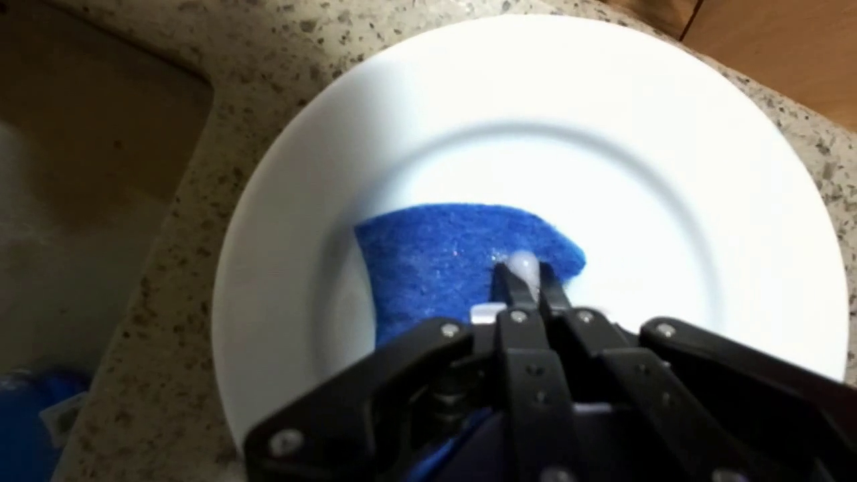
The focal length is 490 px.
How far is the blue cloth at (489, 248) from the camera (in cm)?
17.5
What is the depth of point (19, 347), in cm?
35.4
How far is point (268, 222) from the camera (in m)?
0.166
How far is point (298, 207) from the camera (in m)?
0.167
